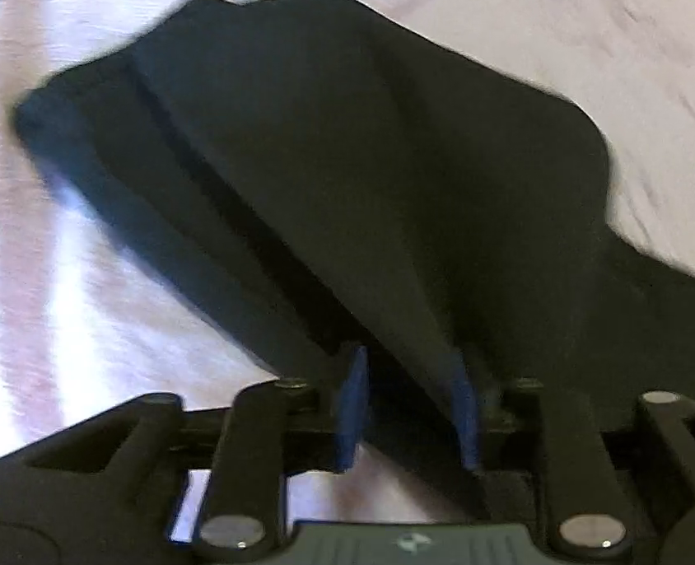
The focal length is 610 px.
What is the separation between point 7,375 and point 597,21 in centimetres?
46.0

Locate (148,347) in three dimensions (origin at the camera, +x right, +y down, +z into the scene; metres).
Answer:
(-0.074, 0.025, 0.219)

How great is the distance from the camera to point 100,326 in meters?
0.219

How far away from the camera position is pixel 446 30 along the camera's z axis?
0.375m

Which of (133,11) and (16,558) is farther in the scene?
(133,11)

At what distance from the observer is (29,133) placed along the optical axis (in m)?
0.244

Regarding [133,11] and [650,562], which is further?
[133,11]

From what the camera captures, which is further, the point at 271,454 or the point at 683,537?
the point at 271,454

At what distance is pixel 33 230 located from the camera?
0.230 m

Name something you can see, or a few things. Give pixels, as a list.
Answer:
- black garment (342,142)

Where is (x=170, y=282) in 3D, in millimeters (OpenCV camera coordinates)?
(-67, 1, 229)

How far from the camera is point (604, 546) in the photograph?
61 millimetres

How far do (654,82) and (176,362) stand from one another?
0.389m

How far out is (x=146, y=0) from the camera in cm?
31.2

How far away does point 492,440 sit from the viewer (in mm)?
101

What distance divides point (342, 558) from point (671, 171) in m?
0.373

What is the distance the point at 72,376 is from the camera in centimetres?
20.9

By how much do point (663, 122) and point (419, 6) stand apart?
19.1 centimetres
